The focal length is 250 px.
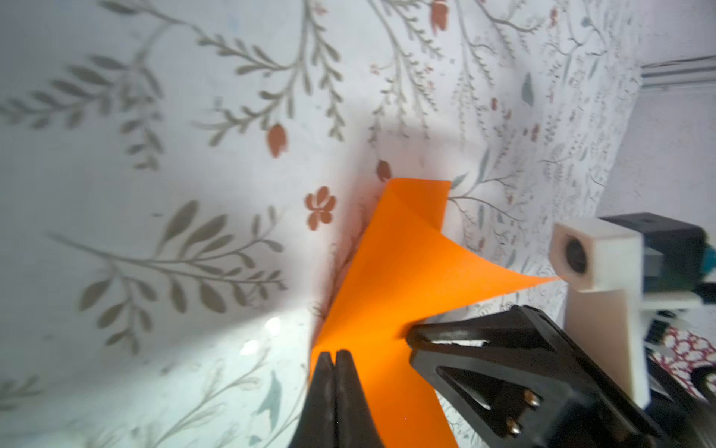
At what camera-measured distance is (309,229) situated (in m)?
0.105

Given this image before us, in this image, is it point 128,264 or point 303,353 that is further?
point 303,353

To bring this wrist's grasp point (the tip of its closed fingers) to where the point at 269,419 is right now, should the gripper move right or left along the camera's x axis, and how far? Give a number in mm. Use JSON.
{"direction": "left", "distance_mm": 31}

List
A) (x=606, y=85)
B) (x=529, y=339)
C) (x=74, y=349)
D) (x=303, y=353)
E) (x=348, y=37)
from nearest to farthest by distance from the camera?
(x=74, y=349), (x=348, y=37), (x=303, y=353), (x=529, y=339), (x=606, y=85)

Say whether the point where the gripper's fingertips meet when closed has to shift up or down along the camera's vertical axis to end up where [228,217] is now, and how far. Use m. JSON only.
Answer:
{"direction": "up", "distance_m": 0.052}

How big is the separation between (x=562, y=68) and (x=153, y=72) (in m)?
0.321

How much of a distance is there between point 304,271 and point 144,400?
6.6 cm

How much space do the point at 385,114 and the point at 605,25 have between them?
0.354m

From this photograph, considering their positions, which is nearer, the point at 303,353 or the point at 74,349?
the point at 74,349

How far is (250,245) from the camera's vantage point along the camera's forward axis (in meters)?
0.091

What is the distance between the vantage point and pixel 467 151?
0.165 meters

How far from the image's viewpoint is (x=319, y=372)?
0.262ft

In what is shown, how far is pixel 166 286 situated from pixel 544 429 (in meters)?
0.193

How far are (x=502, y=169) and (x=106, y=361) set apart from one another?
255 millimetres

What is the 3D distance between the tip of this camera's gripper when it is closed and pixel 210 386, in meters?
0.048

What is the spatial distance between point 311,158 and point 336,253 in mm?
43

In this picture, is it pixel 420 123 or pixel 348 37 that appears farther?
pixel 420 123

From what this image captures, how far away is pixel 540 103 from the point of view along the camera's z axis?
0.219 meters

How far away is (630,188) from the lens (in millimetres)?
548

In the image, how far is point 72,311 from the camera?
66 mm

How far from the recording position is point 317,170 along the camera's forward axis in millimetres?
100

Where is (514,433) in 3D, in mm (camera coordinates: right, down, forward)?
(102, 113, 142)

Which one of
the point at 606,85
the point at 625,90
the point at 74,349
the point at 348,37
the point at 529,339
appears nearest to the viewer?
the point at 74,349

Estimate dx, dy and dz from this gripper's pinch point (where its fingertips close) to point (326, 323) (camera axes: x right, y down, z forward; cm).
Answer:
(-0.4, -0.4, 2.8)

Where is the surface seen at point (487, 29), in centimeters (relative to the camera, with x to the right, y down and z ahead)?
(8.9, -10.6, 14.7)

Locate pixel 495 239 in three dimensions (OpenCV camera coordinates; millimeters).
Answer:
(148, 15, 232)

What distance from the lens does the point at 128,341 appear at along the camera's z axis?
7.5 cm
